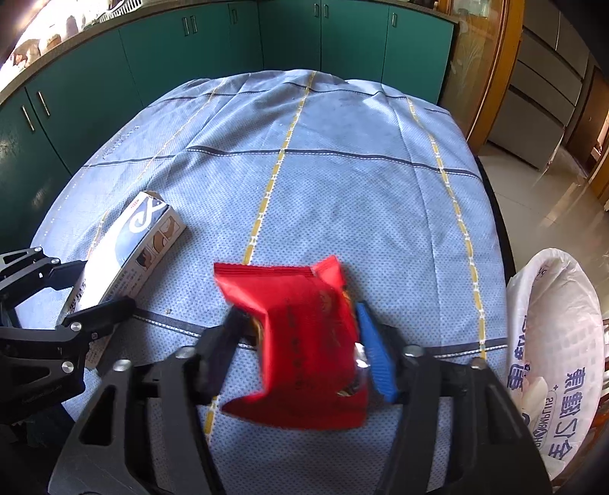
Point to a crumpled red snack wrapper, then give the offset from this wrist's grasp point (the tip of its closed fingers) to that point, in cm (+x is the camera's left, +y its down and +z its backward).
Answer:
(300, 335), offset (0.1, -0.1, 4.1)

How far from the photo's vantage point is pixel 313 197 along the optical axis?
0.556 ft

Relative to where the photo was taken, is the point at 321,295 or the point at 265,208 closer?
the point at 321,295

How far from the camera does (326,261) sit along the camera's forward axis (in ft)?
0.435

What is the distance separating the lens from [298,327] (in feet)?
0.294

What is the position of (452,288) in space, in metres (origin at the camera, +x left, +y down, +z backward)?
(-0.099, 0.027, -0.129)

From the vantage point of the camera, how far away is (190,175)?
0.194 meters

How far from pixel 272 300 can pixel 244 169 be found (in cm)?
14.0

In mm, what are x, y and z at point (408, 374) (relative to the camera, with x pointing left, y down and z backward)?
(-37, 44, -66)

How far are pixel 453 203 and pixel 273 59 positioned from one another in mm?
1735

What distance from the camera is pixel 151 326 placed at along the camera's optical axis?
118 mm

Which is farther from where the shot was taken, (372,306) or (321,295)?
(372,306)

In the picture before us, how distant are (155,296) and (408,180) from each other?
0.214 metres

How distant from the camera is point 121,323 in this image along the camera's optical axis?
11.8 cm

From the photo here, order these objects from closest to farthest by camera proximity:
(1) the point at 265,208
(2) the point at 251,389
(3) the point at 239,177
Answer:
(2) the point at 251,389 → (1) the point at 265,208 → (3) the point at 239,177

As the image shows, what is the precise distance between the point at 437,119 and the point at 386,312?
0.285 m

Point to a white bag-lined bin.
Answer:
[555,342]

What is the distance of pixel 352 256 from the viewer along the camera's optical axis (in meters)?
0.143

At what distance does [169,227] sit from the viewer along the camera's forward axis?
0.145 meters
